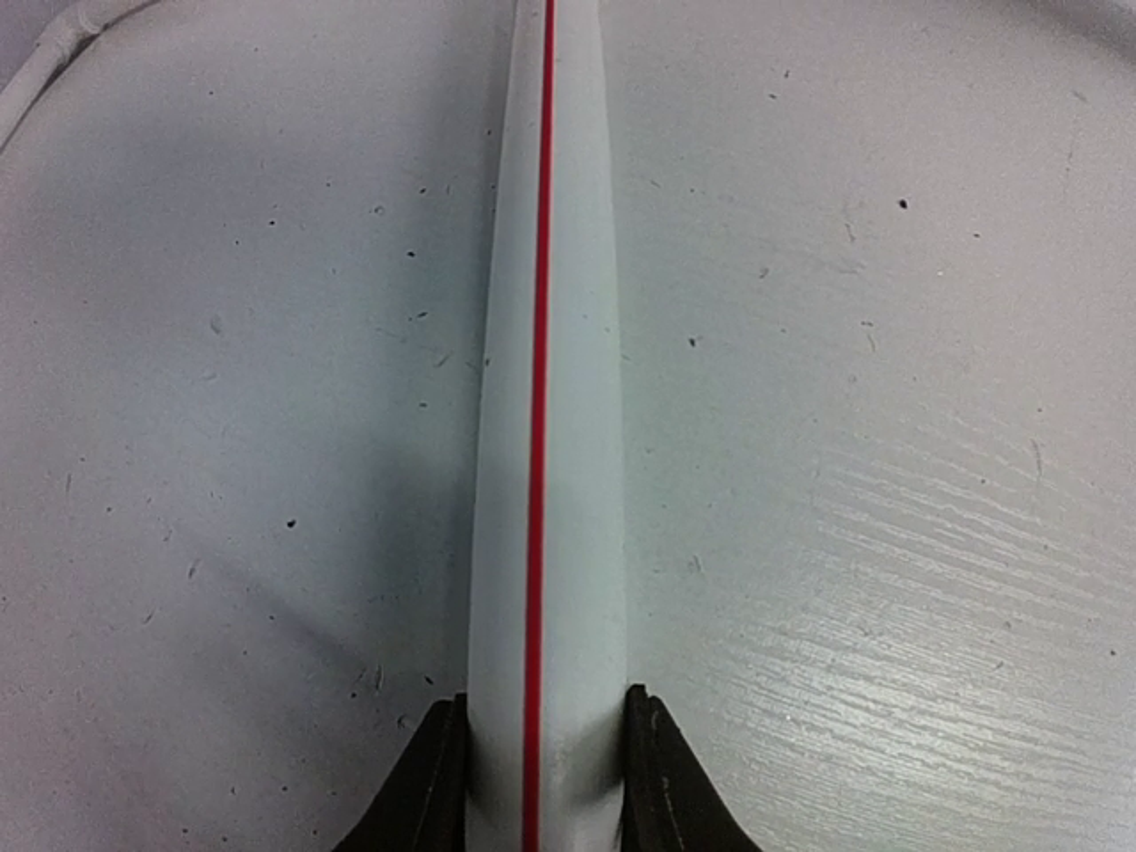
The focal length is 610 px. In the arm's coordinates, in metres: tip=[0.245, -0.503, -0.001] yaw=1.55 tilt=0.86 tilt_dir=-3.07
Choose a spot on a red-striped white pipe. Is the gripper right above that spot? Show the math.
Red-striped white pipe: pixel (551, 602)
Going straight down, the gripper lands at: (554, 720)
Gap right in the picture ≈ 0.001 m
Gap up in the picture ≈ 0.020 m
Picture right, in the arm's axes = (cos(yaw), sin(yaw)) = (cos(1.55), sin(1.55)) = (0.021, 1.000)
Picture up, in the arm's axes = (-sin(yaw), cos(yaw)) = (-1.000, 0.021)
Move = gap right × picture right + gap up × picture up = 0.001 × (0.021, 1.000) + 0.020 × (-1.000, 0.021) = (-0.020, 0.001) m
Target = tip + move = (0.245, -0.503) + (-0.020, 0.001) = (0.225, -0.502) m
Distance to move = √((-0.020)² + 0.001²) = 0.02002 m
Lined up (within 0.02 m)? 0.02002 ≥ 0.02, so no
